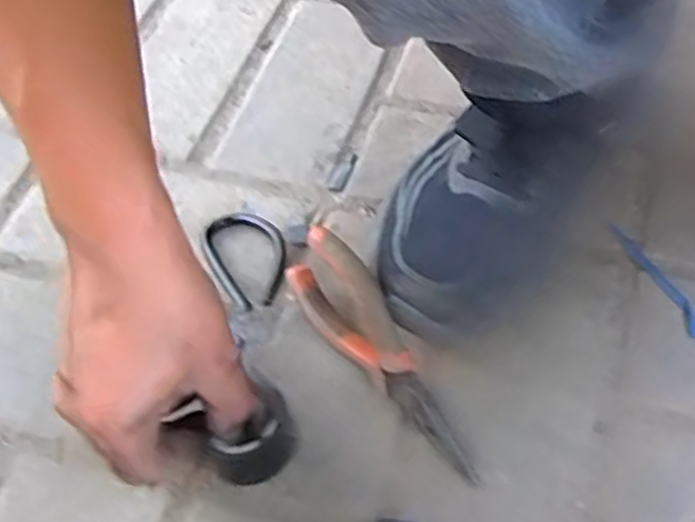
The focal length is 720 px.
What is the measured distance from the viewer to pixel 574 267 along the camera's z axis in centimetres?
43.2

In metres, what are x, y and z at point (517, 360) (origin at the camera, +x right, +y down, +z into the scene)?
(0.098, 0.057, 0.404)

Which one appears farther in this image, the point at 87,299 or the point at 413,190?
the point at 413,190

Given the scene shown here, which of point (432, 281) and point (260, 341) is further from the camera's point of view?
point (260, 341)

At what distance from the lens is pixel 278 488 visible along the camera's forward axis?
380 millimetres

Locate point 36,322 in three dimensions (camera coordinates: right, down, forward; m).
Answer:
(-0.184, 0.037, 0.458)

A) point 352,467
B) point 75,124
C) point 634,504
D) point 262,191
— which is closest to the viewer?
point 75,124

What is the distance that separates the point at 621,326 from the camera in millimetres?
408

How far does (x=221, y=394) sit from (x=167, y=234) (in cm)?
7.7

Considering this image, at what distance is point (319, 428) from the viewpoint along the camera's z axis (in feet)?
1.30

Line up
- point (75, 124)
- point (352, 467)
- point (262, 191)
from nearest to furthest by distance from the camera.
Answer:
point (75, 124), point (352, 467), point (262, 191)

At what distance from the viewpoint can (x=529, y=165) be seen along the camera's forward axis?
1.282 ft

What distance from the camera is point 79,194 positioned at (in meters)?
0.31

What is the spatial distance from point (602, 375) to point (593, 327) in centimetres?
3.1

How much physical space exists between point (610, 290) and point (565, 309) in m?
0.03

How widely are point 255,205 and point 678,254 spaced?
10.83 inches

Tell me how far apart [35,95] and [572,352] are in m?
0.29

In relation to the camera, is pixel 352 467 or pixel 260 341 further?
pixel 260 341

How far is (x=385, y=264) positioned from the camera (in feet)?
1.30

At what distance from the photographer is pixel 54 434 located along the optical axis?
41.6 centimetres

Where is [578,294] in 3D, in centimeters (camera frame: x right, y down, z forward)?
(14.0, 2.0, 42.3)

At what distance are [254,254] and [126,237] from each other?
0.513ft

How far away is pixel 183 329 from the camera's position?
319 millimetres
